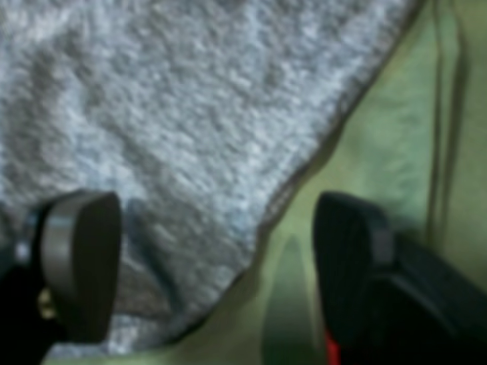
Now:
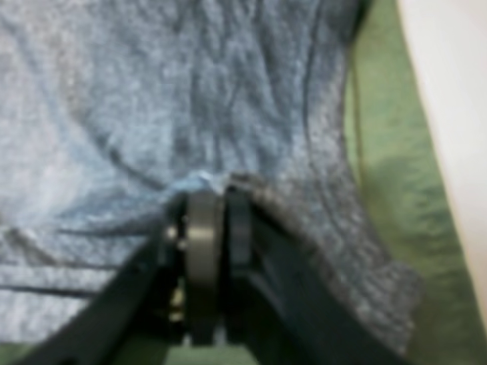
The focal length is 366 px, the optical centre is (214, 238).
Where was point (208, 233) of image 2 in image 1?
moved
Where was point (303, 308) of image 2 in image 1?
on the gripper
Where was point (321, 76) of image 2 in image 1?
out of view
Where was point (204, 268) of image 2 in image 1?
moved
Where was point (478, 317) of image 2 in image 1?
out of view
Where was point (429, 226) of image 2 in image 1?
out of view
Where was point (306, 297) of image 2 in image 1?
on the gripper
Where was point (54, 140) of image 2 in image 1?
out of view
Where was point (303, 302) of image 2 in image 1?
on the gripper
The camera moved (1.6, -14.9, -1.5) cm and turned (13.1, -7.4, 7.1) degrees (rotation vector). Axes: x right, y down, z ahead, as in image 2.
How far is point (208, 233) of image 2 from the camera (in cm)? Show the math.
In image 1: it moved, so can't triangulate
Depth by eye ≈ 9.3 cm
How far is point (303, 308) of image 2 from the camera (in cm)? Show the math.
In image 1: it moves with the camera, so can't triangulate
Depth by eye ≈ 7.1 cm
